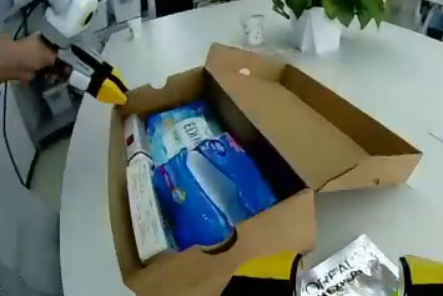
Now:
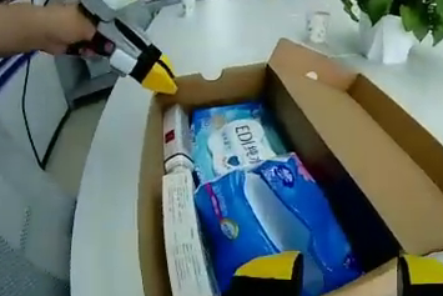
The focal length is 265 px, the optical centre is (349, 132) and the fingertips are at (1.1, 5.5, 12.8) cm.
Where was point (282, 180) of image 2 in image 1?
[215, 151]
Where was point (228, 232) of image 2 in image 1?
[178, 198]
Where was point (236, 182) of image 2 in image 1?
[181, 159]
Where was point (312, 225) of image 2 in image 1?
[240, 181]
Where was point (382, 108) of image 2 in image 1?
[310, 90]
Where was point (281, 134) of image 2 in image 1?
[222, 125]
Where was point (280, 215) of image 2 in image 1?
[215, 177]
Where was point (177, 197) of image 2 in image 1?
[139, 180]
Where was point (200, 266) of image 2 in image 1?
[157, 225]
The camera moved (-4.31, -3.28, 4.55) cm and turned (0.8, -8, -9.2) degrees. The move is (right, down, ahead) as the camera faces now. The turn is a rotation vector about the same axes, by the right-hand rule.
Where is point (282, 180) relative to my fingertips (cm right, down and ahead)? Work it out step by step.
Same point in image 1: (215, 151)
Lens distortion: large, but it mostly cancels out here
Corrected for the turn = (215, 151) rotated by (-0.8, 8, 9.2) degrees = (257, 136)
Disparity in y = 136 - 180 = -44 px
Pixels from centre = 136 - 132 = 4 px
Depth = (focal length · move down - pixels from centre · move ahead) / disparity = (265 · (-3.28) - 4 · 4.55) / (-44) = (-869.2 - 18.2) / (-44) = -887.4 / (-44) = 20.2 cm
Right of the camera ≈ -5.3 cm
Down from the camera ≈ 3.8 cm
Offset = (right, down, depth) - fingertips = (-5.3, 3.8, 20.2) - (1.1, 5.5, 12.8) = (-6.4, -1.7, 7.4) cm
Between the fingers? no
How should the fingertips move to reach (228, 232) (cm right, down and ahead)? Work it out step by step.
Same point in image 1: (178, 198)
Lens distortion: too large to triangulate
Depth by eye ≈ 16.3 cm
Right of the camera ≈ -8.5 cm
Down from the camera ≈ 7.1 cm
Offset = (right, down, depth) - fingertips = (-8.5, 7.1, 16.3) - (1.1, 5.5, 12.8) = (-9.6, 1.6, 3.5) cm
Between the fingers? no
